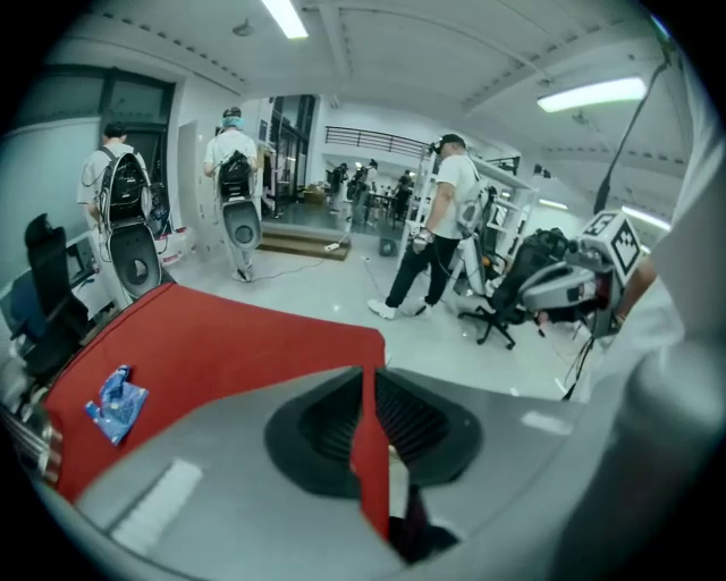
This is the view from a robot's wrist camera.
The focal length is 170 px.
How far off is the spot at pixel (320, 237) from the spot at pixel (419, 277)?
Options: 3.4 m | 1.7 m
1.7 m
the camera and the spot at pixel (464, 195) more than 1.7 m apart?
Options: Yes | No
No
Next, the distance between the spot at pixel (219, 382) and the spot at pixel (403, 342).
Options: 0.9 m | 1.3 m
1.3 m
